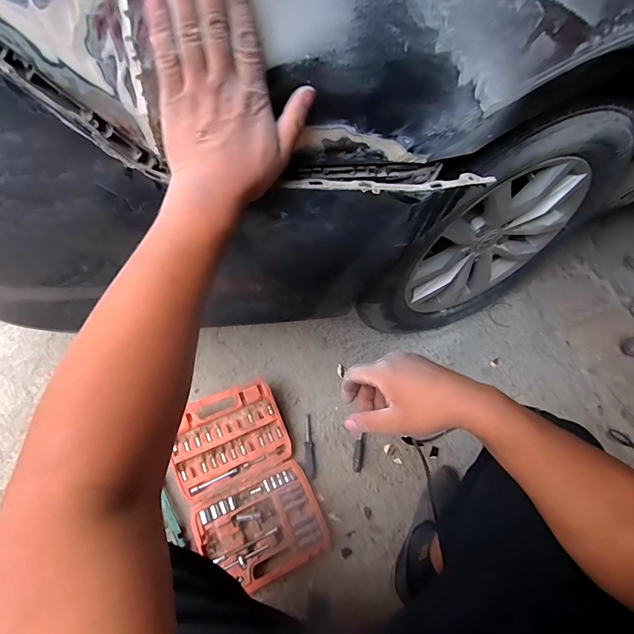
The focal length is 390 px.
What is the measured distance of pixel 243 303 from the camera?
587 mm

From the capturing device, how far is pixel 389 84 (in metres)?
0.396

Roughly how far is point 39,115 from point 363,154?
0.312m

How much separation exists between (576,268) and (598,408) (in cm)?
45.5

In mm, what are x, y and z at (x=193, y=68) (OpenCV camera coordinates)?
(-101, -203, 317)

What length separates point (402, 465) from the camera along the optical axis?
3.014 feet

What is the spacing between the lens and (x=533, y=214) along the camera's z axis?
2.668ft

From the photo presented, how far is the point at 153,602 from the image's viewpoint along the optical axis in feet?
0.672

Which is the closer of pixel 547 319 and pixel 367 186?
pixel 367 186

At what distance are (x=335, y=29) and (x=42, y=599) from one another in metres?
0.448

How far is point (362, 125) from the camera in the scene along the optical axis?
421mm

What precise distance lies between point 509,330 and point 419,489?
517mm

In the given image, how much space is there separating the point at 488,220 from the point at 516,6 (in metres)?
0.430

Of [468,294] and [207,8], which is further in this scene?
[468,294]

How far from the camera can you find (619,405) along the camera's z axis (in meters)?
1.007

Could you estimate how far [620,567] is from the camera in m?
0.345

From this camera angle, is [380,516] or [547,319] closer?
[380,516]

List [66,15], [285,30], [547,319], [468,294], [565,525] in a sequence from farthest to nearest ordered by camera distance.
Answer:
[547,319] → [468,294] → [565,525] → [285,30] → [66,15]

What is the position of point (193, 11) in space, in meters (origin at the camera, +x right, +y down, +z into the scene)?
(-0.094, -0.234, 0.297)

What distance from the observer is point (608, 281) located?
1196 millimetres

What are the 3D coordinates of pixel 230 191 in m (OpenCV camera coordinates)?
(-0.076, -0.110, 0.341)

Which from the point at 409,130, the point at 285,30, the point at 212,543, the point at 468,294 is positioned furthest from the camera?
the point at 468,294

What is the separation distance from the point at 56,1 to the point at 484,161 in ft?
1.759
